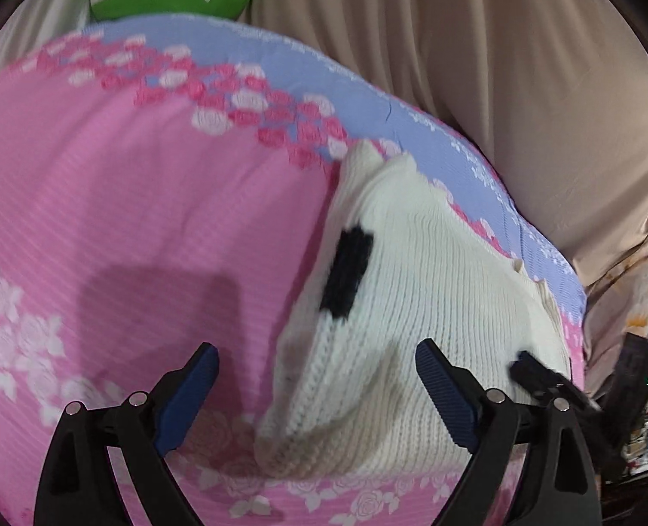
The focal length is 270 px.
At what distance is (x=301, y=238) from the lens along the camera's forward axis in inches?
6.55

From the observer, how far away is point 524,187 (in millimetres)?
478

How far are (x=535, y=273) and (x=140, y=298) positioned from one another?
0.584 metres

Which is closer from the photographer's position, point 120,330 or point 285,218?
point 120,330

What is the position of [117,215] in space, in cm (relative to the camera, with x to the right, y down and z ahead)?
(-11.3, -2.7, 11.2)

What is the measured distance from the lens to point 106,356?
0.280 ft

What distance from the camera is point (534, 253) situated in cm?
42.6

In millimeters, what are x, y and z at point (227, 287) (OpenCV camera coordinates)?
(-50, 13, 132)

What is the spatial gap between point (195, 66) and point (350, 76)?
0.754 feet

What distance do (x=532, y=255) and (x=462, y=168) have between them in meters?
0.242

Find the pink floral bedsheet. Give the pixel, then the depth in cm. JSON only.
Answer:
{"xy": [123, 204], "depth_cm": 11.6}

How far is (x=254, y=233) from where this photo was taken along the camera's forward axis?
0.152 metres

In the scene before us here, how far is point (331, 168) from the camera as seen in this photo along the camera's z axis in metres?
0.211

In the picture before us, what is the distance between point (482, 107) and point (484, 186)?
0.570ft

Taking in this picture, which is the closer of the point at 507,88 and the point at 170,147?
the point at 170,147

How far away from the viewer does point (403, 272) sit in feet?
0.514

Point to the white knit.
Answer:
[424, 264]

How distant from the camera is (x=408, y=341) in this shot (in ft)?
0.446

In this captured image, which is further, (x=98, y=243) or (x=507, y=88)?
(x=507, y=88)
